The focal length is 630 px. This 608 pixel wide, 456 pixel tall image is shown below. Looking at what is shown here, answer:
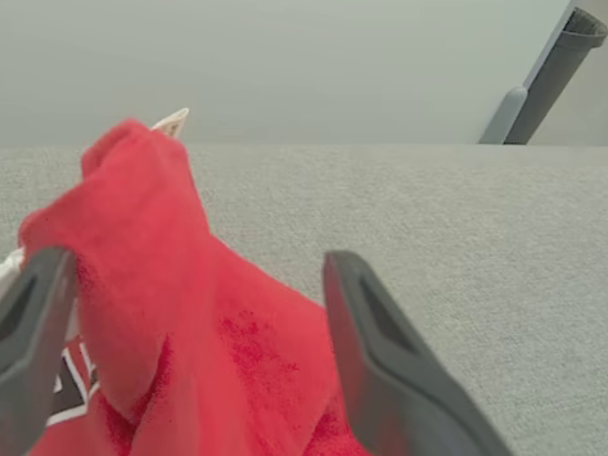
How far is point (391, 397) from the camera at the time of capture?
0.086m

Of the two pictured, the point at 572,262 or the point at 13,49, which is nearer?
the point at 572,262

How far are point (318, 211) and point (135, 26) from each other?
0.437m

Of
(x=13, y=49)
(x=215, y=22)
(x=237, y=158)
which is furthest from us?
(x=215, y=22)

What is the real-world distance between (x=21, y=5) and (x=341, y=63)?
450mm

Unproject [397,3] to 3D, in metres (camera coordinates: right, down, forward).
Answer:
(0.124, -0.306, 0.890)

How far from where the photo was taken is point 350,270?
0.358ft

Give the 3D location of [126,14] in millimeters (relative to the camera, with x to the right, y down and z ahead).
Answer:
(-204, -249, 702)

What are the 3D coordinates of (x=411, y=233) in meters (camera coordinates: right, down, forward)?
(0.066, 0.003, 0.417)

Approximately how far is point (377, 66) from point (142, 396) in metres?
0.881

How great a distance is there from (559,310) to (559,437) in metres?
0.097

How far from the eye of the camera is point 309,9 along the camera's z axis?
82.4cm

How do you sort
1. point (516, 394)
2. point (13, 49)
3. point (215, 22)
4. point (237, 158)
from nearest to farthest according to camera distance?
point (516, 394) < point (237, 158) < point (13, 49) < point (215, 22)

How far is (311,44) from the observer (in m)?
0.862

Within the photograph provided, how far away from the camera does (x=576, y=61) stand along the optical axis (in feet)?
4.245

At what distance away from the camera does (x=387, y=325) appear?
98mm

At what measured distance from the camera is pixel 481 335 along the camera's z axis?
1.175 feet

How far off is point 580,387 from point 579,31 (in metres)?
1.061

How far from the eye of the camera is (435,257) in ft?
1.323

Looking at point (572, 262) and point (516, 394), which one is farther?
point (572, 262)

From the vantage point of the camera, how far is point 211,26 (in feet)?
2.522

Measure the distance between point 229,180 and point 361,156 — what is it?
0.392 feet
